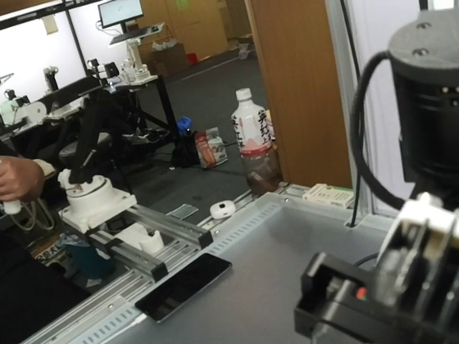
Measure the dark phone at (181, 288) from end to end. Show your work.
Actual size ≈ 16.2 cm
Opposite edges: (146, 314), (222, 258)
Size in pixels = √((222 - 146)² + (314 - 258)²) = 94 px
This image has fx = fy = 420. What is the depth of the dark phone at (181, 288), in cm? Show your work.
Depth = focal length × actual size / size in pixels = 420 × 16.2 / 94 = 72.4 cm
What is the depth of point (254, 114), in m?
0.857
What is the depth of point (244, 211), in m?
0.871
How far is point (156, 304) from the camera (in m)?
0.651
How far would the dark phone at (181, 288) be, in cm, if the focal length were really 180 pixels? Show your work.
Depth = focal length × actual size / size in pixels = 180 × 16.2 / 94 = 31.0 cm
